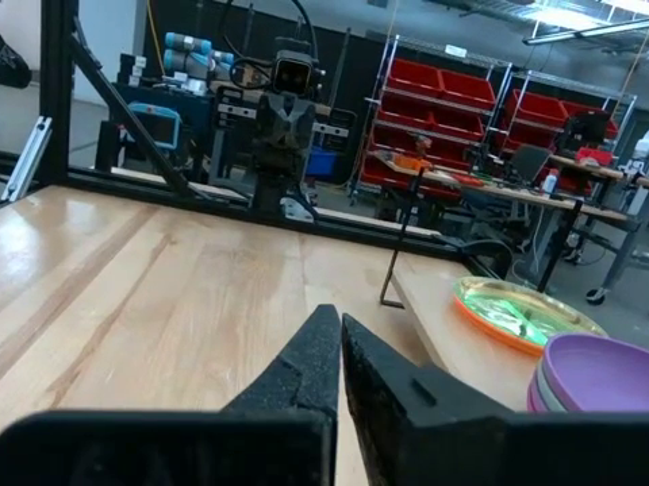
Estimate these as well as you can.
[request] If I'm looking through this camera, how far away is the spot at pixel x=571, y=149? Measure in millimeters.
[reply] 4146 millimeters
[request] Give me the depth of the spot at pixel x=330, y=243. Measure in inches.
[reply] 28.9 inches
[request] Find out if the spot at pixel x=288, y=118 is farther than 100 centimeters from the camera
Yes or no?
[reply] No
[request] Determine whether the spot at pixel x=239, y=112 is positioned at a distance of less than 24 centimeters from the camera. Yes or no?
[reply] No
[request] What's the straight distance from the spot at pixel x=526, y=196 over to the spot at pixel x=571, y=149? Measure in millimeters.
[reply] 1304 millimeters
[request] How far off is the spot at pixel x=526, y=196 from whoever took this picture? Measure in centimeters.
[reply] 324.7 centimeters
